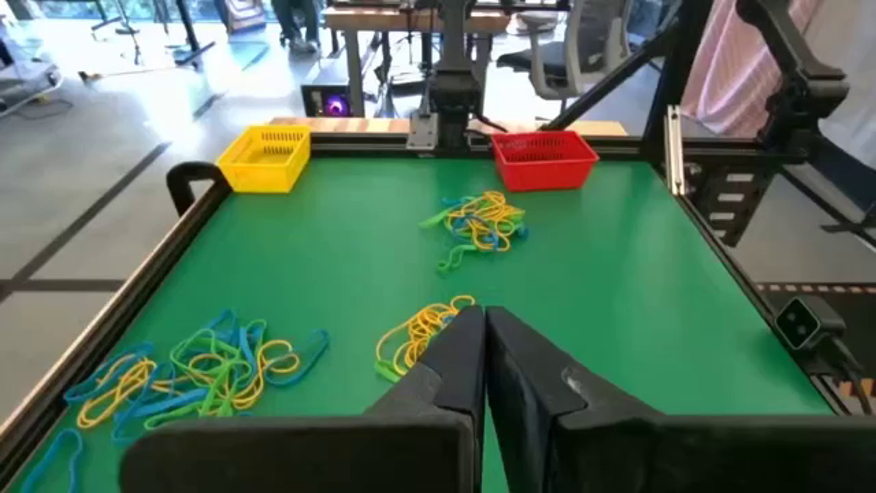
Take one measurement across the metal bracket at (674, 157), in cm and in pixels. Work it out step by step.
True size ≈ 14.7 cm
Opposite edges: (670, 106), (677, 194)
Size in pixels = sqrt((677 - 670)^2 + (194 - 106)^2) = 88 px
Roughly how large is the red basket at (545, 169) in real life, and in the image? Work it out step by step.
True size ≈ 15.5 cm
Opposite edges: (495, 162), (596, 159)
Size in pixels = sqrt((596 - 495)^2 + (162 - 159)^2) = 101 px
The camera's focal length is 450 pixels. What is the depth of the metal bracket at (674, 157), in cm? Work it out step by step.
Depth = focal length * true size / size in pixels = 450 * 14.7 / 88 = 75.2 cm
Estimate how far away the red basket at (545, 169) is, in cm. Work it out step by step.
Depth = focal length * true size / size in pixels = 450 * 15.5 / 101 = 69.1 cm
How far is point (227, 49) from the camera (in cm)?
410.0
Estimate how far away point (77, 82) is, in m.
3.40
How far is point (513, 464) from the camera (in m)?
0.08
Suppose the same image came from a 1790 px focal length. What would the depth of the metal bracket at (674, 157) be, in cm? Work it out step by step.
Depth = focal length * true size / size in pixels = 1790 * 14.7 / 88 = 299.0 cm
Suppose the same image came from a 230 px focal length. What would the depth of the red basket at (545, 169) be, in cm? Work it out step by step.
Depth = focal length * true size / size in pixels = 230 * 15.5 / 101 = 35.3 cm
